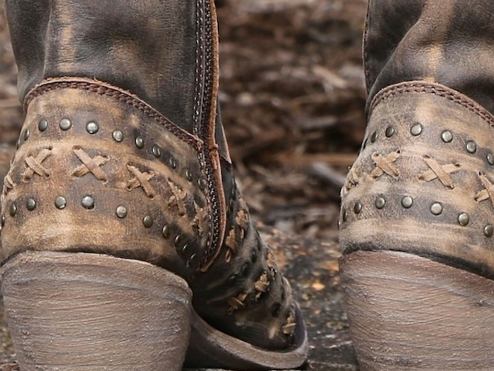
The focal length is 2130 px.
- In this picture, how far from the camera is the brown leather boot seen at (127, 150)?
- 768 mm.
- How far away from the viewer does the zipper on boot seen at (205, 42) sit?
- 823 mm.
- How far off is the boot sole seen at (112, 337) from whoever took this picture?
- 740 mm.
- distance camera the point at (129, 29)
- 786 mm.
- How far would I have to move to get from the zipper on boot seen at (205, 42) to the brown leather boot seen at (127, 150) in a straight line?
- 71 mm.
- Could you estimate how far the point at (36, 327) is from the camera?
- 742 mm.
- How far away does the point at (490, 306) sit from the point where this was shot?
- 752 mm.
